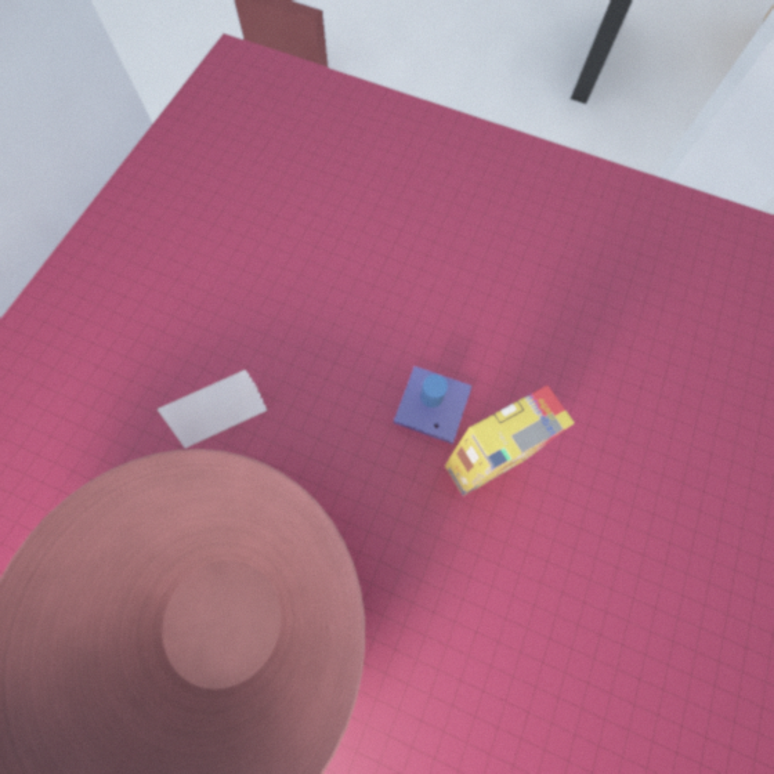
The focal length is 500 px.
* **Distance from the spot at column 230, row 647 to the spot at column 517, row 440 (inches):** 12 in
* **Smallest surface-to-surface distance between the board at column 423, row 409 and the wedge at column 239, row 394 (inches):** 5 in
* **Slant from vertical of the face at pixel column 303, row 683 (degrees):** 37 degrees
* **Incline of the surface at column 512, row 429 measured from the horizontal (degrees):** 0 degrees
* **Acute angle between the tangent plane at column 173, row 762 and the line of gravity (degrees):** 38 degrees
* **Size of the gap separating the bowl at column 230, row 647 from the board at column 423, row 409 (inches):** 6 in
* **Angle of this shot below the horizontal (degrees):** 70 degrees
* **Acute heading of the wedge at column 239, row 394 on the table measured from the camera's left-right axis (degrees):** 27 degrees
